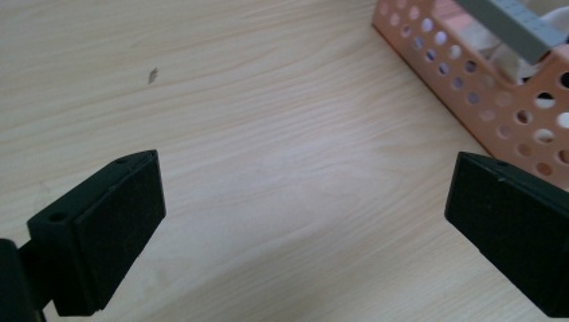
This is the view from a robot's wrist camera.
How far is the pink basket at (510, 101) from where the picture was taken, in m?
Somewhere near 0.177 m.
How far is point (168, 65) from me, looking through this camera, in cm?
It's about 23.5 cm away.
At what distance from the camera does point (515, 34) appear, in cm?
Estimated at 14.8 cm.
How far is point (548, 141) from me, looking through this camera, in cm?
16.8 cm from the camera.
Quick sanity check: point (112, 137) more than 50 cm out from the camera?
No.
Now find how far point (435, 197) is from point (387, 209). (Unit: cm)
It's about 3.5 cm.
